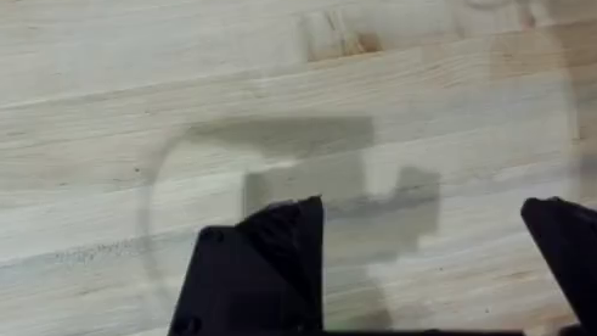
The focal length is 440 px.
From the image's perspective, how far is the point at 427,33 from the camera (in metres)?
0.438

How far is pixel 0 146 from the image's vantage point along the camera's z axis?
0.422 m

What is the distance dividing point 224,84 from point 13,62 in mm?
189

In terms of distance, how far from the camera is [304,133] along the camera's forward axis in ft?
1.427

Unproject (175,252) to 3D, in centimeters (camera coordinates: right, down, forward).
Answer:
(-11.8, 8.2, 43.4)

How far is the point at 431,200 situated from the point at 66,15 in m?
0.388

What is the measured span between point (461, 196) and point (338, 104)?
0.157 metres

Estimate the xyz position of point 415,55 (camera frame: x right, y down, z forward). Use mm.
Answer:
(117, -112, 438)

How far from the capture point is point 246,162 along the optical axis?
1.422 ft

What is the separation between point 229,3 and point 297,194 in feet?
0.634

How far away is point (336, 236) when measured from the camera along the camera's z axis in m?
0.439

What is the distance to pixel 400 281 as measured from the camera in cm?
44.4

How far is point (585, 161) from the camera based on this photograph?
0.450 m

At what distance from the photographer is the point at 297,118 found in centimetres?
43.4

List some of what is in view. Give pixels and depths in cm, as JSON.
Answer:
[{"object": "bare table", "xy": [120, 98], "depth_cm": 42.5}]
